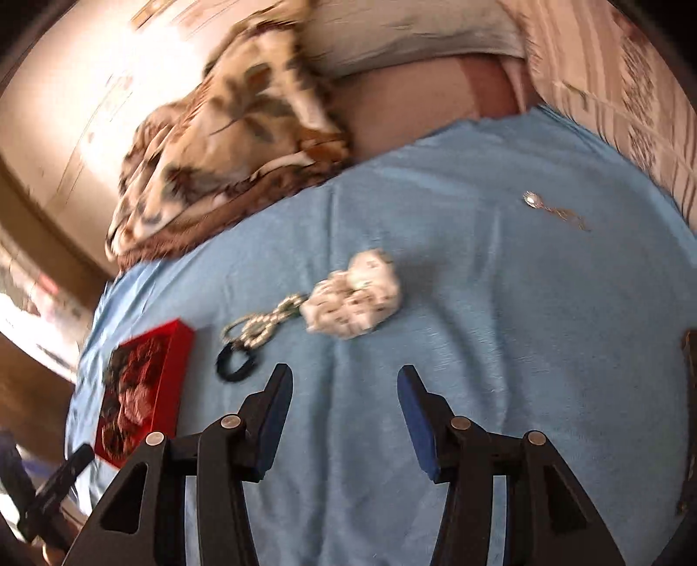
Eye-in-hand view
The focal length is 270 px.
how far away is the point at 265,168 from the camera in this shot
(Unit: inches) About 17 in
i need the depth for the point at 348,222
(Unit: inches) About 13 in
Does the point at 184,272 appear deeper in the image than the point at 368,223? Yes
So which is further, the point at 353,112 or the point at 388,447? The point at 353,112
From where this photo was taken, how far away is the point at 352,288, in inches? About 9 in
